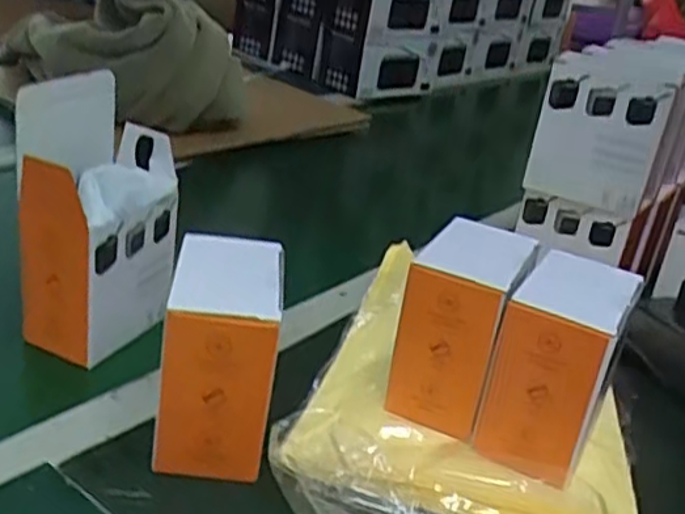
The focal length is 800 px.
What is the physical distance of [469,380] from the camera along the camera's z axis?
502 mm

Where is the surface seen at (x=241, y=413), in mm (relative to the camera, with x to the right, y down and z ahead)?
(-57, 89, 455)

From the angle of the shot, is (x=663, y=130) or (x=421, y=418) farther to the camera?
(x=663, y=130)

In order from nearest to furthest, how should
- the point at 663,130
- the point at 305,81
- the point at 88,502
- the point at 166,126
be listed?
the point at 88,502 < the point at 663,130 < the point at 166,126 < the point at 305,81

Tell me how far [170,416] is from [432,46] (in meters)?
1.071

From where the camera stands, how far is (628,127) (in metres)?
0.634

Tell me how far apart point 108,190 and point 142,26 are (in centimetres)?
43.8

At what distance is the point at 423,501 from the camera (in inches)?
18.21

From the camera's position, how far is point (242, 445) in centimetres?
46.4

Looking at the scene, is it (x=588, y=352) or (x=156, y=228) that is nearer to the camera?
(x=588, y=352)

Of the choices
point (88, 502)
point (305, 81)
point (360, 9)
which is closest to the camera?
point (88, 502)

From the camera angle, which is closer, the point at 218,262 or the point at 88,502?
the point at 88,502

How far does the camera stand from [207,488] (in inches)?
18.36

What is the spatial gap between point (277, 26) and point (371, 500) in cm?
106.3

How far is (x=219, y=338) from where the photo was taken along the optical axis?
0.429 m

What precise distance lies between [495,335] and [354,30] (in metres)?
0.884

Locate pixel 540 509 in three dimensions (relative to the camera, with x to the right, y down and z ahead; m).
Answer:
(0.113, 0.144, 0.460)

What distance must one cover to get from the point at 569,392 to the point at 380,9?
0.847m

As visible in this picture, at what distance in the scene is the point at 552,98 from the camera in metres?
0.646

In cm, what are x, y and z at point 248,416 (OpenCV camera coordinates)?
(-5.4, 9.1, 45.6)

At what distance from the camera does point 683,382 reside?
592 mm

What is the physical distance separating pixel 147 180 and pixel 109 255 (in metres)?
0.066

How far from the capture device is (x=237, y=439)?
46.2cm
